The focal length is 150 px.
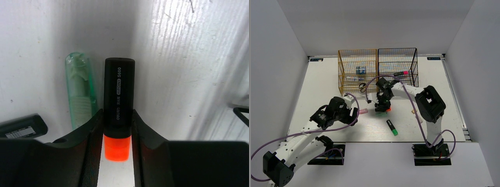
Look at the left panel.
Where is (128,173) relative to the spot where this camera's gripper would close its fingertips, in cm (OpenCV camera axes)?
(1.1, 8.1, 4.0)

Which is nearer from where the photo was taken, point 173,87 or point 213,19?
point 213,19

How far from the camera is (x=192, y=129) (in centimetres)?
15.3

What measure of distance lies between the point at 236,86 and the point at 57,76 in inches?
6.22

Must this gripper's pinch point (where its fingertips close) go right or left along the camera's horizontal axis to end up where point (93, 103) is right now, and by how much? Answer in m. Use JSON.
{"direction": "left", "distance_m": 0.022}

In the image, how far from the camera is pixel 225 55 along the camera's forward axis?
0.119 meters

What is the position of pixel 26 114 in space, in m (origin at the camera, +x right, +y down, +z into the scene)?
(-0.105, 0.019, 0.161)

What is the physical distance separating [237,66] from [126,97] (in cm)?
9.4

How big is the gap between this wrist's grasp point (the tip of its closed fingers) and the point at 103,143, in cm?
4.4

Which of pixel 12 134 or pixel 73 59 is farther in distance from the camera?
pixel 12 134

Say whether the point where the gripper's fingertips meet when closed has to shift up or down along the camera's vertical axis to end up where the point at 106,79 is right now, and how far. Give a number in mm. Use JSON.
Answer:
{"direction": "up", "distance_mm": 30}

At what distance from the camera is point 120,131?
0.136 metres

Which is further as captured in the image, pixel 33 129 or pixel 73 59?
pixel 33 129

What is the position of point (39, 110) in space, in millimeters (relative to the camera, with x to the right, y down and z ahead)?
(-88, 15, 157)

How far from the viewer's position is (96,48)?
0.125 m

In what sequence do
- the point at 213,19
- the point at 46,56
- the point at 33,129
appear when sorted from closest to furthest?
1. the point at 213,19
2. the point at 46,56
3. the point at 33,129

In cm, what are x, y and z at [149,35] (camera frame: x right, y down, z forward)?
(1.9, -4.6, 11.7)

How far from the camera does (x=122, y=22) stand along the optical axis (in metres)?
0.115

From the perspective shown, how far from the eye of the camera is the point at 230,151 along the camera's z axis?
0.106 ft

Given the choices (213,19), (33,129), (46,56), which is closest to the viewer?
(213,19)

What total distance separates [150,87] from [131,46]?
0.127 ft

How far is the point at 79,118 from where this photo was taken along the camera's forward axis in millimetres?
142

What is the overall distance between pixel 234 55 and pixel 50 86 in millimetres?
160

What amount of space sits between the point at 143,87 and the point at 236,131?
0.104 meters

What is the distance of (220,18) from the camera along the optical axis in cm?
10.9

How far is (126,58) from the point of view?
12.7 cm

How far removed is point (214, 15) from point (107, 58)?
3.33 inches
